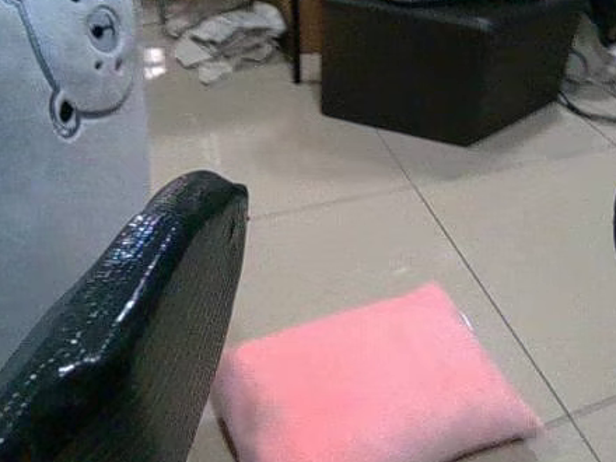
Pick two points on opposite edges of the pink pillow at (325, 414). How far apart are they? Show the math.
Real span: about 33.1 cm
Edge pixels: (229, 445), (494, 362)
Span in pixels = sqrt((494 - 229)^2 + (445 - 362)^2) = 278 px
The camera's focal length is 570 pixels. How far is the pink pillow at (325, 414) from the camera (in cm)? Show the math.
Depth = focal length * real span / span in pixels = 570 * 33.1 / 278 = 67.9 cm
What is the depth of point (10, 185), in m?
0.243
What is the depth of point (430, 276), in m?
0.944
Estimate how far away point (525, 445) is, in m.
0.726
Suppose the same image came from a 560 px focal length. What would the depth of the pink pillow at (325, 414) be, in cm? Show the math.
Depth = focal length * real span / span in pixels = 560 * 33.1 / 278 = 66.7 cm
